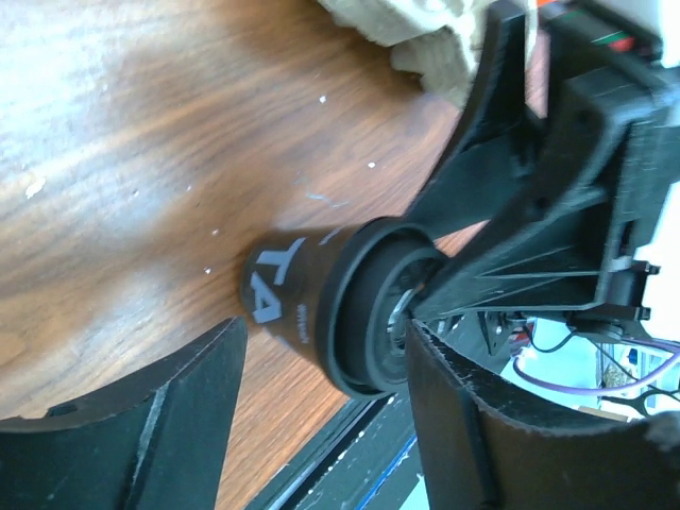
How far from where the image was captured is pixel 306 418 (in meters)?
0.303

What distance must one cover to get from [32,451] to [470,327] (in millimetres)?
451

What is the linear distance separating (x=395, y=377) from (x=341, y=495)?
206 millimetres

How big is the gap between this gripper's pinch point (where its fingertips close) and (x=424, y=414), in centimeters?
4.9

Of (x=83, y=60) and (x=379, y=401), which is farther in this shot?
(x=379, y=401)

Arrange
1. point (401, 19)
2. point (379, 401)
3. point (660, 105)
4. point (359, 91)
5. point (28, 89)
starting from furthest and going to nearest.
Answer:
point (379, 401), point (359, 91), point (401, 19), point (28, 89), point (660, 105)

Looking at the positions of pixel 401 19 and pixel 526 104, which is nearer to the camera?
pixel 526 104

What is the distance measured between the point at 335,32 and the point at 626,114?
0.219m

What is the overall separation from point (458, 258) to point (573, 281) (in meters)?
0.055

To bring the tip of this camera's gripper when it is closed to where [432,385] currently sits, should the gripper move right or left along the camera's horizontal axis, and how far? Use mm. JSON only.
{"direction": "right", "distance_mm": 30}

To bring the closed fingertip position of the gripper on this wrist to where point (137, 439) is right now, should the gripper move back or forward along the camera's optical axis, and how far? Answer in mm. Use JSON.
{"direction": "back", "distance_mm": 78}

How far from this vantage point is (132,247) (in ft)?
0.669

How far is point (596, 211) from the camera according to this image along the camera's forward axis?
0.486 feet

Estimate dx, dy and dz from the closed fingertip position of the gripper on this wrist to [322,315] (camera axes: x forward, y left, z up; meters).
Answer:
(0.024, 0.002, 0.001)

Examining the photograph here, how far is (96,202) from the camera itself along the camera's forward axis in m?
0.190

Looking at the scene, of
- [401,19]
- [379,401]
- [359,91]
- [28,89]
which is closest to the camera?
[28,89]

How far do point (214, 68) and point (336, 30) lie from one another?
0.101 meters

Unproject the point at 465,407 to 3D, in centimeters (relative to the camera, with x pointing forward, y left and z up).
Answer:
(7.9, -2.3, -2.9)

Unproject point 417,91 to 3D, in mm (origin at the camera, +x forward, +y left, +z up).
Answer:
(350, -59, 141)

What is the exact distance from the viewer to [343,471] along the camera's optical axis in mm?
337

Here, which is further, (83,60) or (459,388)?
(83,60)

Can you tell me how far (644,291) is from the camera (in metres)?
0.404

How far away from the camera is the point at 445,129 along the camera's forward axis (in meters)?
0.387

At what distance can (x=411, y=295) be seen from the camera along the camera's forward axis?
7.30 inches

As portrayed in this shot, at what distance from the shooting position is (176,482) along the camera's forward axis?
0.087 metres

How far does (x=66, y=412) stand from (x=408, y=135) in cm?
32.4

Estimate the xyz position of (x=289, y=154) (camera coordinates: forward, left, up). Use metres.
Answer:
(0.265, 0.037, 0.066)
